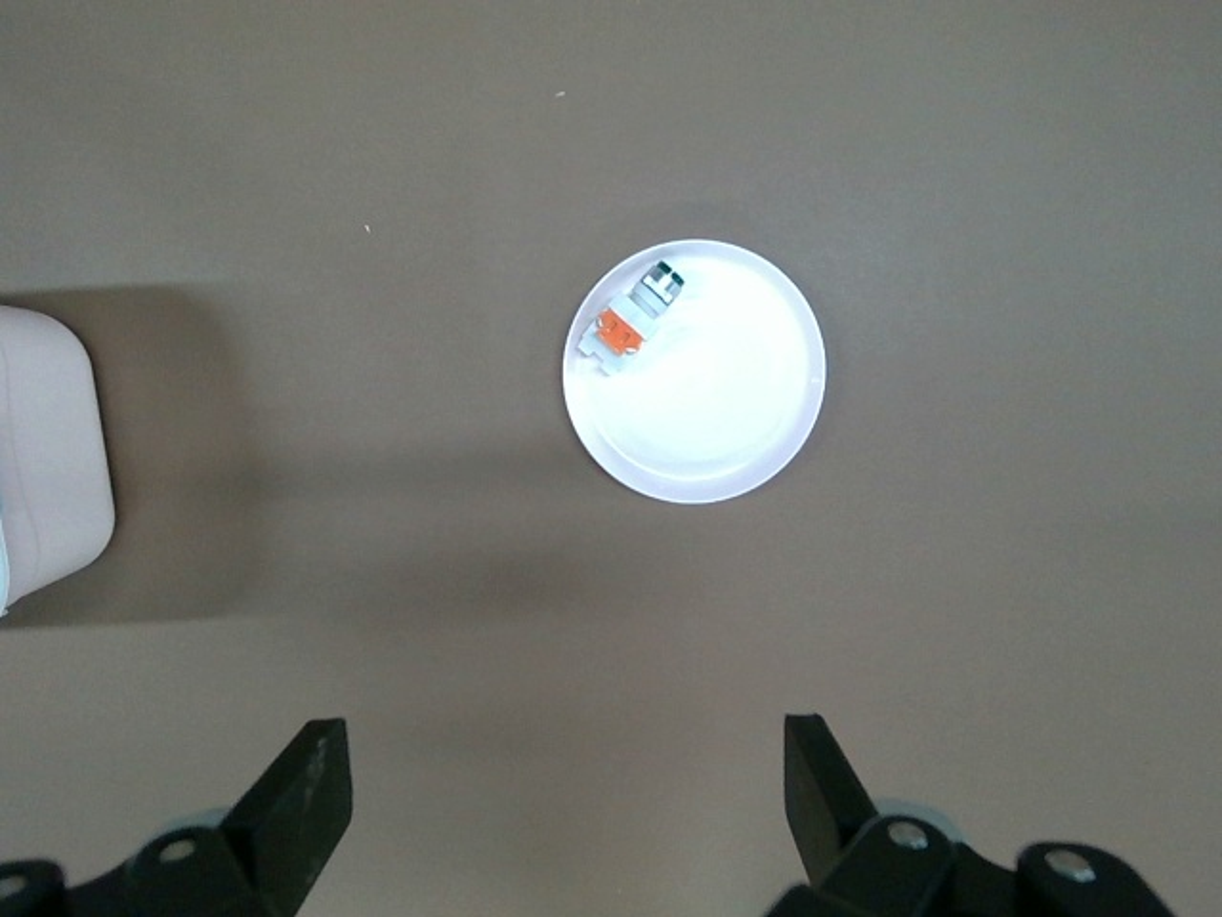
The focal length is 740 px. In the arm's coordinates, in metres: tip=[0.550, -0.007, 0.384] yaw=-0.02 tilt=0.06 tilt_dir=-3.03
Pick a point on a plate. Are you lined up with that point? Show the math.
Plate: pixel (715, 405)
Where the gripper would land: (628, 479)
Offset right in the picture ≈ 0.063 m
Offset up in the picture ≈ 0.052 m
Picture right, in the arm's axes = (cos(yaw), sin(yaw)) = (cos(-0.02), sin(-0.02)) = (1.000, -0.020)
Picture up, in the arm's axes = (-sin(yaw), cos(yaw)) = (0.020, 1.000)
Move = offset right × picture right + offset up × picture up = 0.063 × (1.000, -0.020) + 0.052 × (0.020, 1.000) = (0.064, 0.051) m
Target = tip + move = (0.550, -0.007) + (0.064, 0.051) = (0.614, 0.044) m
Length of the move = √(0.064² + 0.051²) = 0.082 m
Lined up (within 0.02 m)? 0.082 ≥ 0.02, so no
